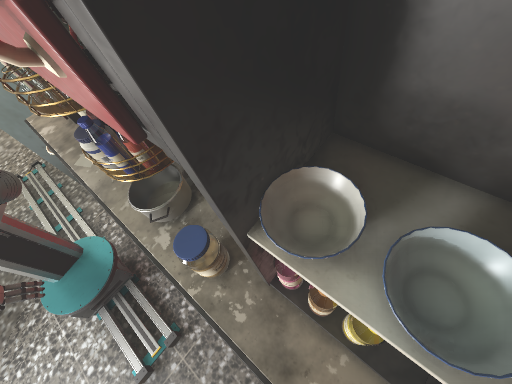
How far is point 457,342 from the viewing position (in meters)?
0.23

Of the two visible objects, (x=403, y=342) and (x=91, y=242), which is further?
(x=91, y=242)

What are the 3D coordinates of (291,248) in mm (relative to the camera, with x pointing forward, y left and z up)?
(302, -46, -73)

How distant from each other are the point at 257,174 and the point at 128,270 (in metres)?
1.49

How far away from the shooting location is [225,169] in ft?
0.78

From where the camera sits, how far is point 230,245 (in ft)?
2.33

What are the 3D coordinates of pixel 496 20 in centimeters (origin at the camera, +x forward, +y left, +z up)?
(20.2, -20.7, 14.7)

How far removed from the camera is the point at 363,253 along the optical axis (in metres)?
0.30

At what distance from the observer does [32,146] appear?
1.61 meters

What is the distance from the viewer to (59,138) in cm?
117.7

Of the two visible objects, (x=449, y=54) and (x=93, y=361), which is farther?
(x=93, y=361)

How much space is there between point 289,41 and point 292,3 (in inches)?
1.10

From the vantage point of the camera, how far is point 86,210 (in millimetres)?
1910

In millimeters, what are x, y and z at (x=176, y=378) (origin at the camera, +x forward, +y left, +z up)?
(1194, 404, -947)

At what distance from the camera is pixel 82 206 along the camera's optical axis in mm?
1941

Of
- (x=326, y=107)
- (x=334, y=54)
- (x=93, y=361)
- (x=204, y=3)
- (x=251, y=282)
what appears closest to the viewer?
(x=204, y=3)

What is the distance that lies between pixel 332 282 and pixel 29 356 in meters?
1.98

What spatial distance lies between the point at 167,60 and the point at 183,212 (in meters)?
0.71

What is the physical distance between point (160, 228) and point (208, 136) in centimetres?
67.3

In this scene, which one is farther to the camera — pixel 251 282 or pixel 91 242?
pixel 91 242

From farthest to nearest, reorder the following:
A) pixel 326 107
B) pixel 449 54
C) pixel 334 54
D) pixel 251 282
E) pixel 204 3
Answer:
pixel 251 282, pixel 326 107, pixel 334 54, pixel 449 54, pixel 204 3

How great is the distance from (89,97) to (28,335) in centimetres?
203.8

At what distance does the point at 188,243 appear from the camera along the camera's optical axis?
0.55m
